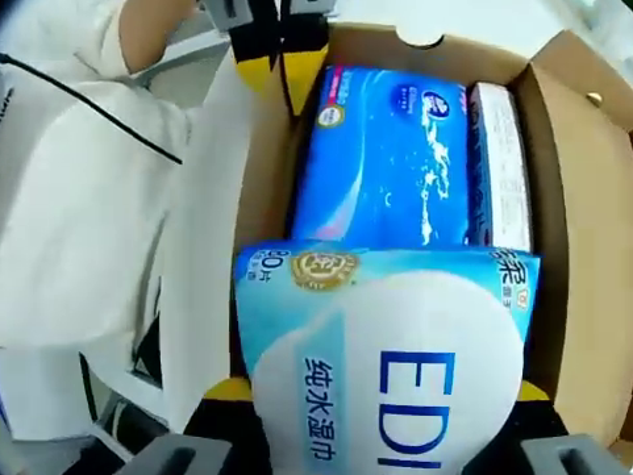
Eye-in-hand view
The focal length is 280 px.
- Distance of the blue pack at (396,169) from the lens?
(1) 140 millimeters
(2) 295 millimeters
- 1
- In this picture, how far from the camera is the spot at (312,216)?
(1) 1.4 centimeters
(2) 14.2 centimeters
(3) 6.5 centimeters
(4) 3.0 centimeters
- 2
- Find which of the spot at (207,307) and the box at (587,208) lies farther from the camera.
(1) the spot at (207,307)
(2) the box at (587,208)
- 1
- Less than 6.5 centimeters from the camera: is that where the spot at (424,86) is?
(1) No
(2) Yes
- 1
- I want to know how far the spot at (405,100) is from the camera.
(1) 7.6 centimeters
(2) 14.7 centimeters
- 2
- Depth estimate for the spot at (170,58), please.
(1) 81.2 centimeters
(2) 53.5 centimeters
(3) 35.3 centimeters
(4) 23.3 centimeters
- 3
